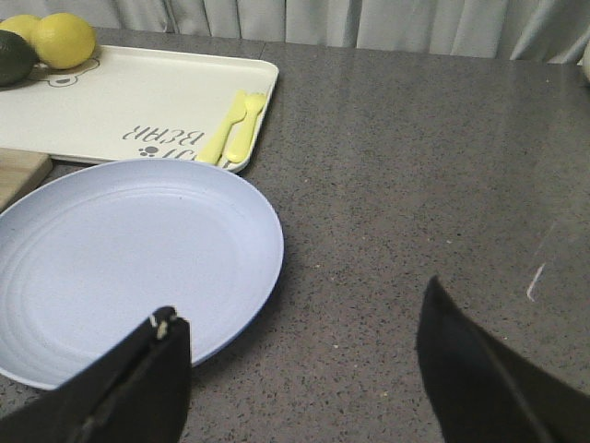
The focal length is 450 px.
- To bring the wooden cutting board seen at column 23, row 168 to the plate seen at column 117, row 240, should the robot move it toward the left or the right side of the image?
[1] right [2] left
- [1] right
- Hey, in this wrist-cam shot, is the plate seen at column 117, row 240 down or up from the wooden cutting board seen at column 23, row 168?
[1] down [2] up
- [1] down
